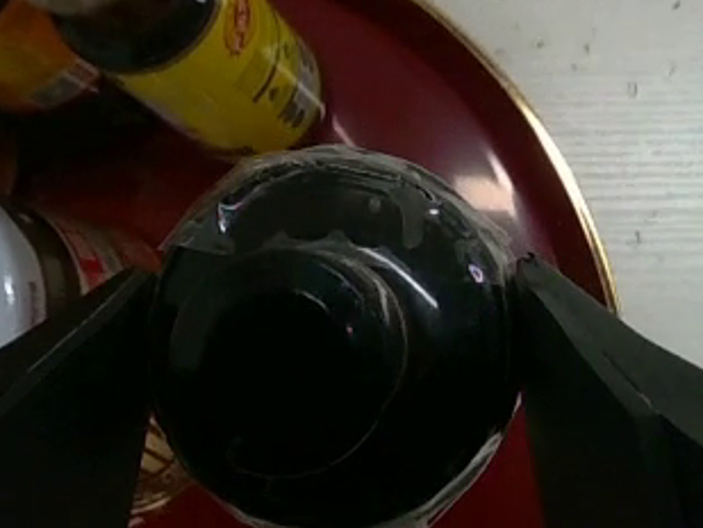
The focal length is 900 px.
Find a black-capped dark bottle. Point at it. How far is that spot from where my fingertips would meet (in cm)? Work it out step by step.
Where the fingertips would meet: at (335, 287), depth ≈ 14.9 cm
Black-capped dark bottle: at (328, 347), depth ≈ 11.0 cm
Forward = object depth − fingertip depth = 11.0 − 14.9 = -3.9 cm
Right of the fingertips ≈ 0.0 cm
Down from the fingertips ≈ 0.2 cm
Distance = √(forward² + right² + down²) = √((-3.9)² + 0.0² + 0.2²) = 3.9 cm
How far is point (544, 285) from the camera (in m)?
0.130
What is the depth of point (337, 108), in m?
0.279
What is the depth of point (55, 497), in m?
0.101
